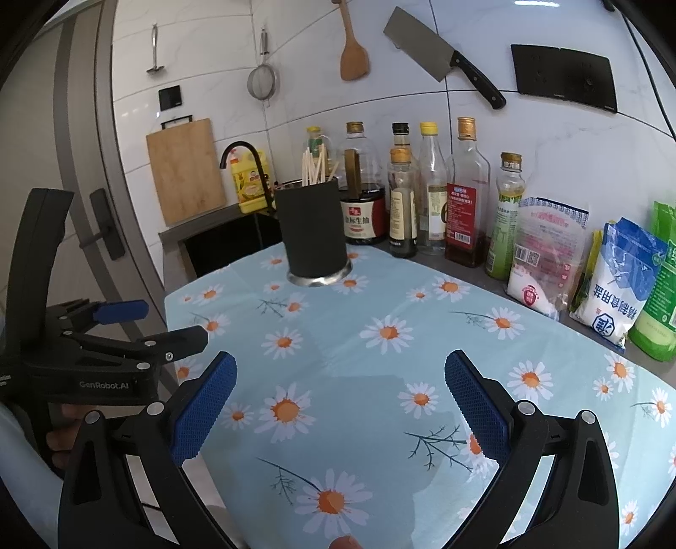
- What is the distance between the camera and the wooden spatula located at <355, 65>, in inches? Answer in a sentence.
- Relative to the camera, the wooden spatula located at <355, 65> sits at a depth of 17.7 in.
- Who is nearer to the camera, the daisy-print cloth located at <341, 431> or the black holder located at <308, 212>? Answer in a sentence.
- Of the daisy-print cloth located at <341, 431> and the black holder located at <308, 212>, the one in front from the camera's view is the daisy-print cloth.
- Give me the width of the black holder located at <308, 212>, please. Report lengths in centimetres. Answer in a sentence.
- The span of the black holder located at <308, 212> from edge to edge is 10.0 cm.
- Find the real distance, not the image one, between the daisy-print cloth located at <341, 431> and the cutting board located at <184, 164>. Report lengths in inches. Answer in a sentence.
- distance from the daisy-print cloth located at <341, 431> to the cutting board located at <184, 164> is roughly 37.9 in
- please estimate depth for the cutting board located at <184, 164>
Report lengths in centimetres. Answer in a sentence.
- The distance between the lens and the cutting board located at <184, 164> is 75.8 cm.
